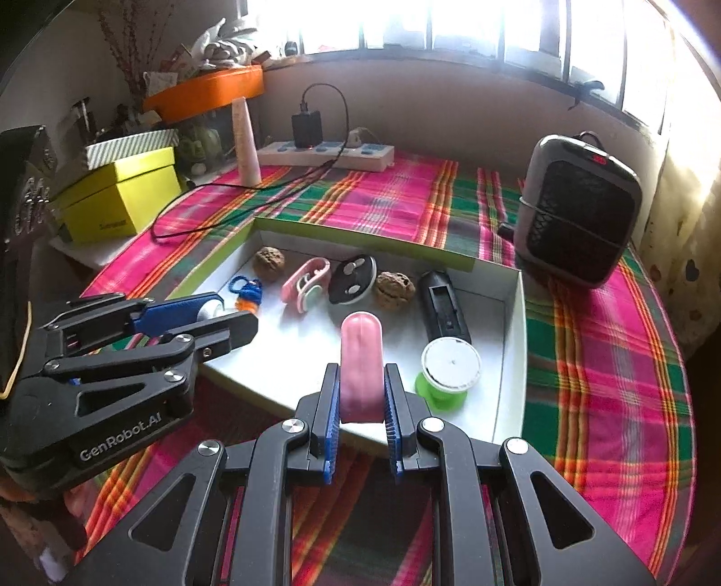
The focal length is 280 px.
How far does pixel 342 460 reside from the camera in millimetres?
137

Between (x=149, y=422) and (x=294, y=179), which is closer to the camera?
(x=149, y=422)

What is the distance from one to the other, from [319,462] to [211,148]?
60.8 cm

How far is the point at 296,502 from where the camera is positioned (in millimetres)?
120

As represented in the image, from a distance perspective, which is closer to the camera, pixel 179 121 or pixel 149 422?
pixel 149 422

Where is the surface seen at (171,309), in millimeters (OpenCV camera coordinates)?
(-104, 4, 128)

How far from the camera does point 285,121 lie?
0.535 metres

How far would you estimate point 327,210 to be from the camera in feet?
1.032

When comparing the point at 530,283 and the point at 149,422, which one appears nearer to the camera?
the point at 149,422

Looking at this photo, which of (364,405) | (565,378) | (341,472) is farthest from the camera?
(565,378)

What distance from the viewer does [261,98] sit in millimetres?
502

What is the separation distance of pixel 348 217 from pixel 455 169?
252 millimetres

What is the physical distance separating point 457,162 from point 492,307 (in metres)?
0.363

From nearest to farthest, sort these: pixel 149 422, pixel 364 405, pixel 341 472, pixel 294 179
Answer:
1. pixel 149 422
2. pixel 364 405
3. pixel 341 472
4. pixel 294 179

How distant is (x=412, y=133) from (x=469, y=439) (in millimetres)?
567

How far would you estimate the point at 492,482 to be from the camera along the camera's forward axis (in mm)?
62

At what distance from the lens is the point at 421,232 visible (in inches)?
10.99

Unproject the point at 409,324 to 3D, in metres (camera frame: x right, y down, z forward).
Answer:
(0.037, 0.016, 0.198)

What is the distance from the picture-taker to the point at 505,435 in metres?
0.123

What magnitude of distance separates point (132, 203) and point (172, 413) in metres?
0.423

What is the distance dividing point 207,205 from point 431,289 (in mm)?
354

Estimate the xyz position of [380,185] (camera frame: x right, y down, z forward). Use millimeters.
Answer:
(30, -162, 361)

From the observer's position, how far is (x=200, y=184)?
0.435 metres
